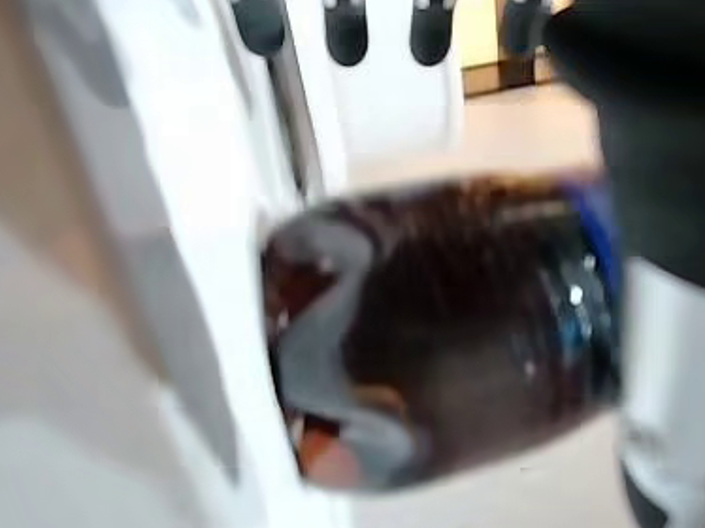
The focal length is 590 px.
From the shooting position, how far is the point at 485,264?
0.115m

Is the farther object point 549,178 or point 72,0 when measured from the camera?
point 549,178

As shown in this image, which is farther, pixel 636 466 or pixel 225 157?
pixel 225 157

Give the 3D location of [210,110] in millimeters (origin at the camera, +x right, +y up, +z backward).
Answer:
(-27, 30, -116)

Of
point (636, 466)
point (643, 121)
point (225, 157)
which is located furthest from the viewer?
point (225, 157)

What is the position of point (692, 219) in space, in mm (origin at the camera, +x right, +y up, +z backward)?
(37, 5, -62)

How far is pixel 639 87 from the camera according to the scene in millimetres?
56

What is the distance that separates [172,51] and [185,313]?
0.134ft

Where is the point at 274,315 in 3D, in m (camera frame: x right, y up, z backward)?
(-0.016, -0.010, -0.125)

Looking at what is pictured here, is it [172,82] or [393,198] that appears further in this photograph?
[393,198]

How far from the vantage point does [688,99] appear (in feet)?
0.176

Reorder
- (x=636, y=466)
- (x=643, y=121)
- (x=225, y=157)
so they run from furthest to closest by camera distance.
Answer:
(x=225, y=157)
(x=636, y=466)
(x=643, y=121)

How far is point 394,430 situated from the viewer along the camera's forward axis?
0.387ft

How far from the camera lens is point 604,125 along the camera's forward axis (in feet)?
0.209

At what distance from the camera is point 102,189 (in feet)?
0.232

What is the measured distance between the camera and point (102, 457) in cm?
6.6

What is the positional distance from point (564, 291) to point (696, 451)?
38 mm

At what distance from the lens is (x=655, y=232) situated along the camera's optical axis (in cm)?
6.6

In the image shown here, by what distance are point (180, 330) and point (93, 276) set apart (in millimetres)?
21

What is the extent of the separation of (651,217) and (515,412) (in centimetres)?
6.1

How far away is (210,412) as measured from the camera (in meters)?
0.094

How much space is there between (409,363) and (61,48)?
78 millimetres

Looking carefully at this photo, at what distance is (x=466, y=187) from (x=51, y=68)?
8.8 centimetres
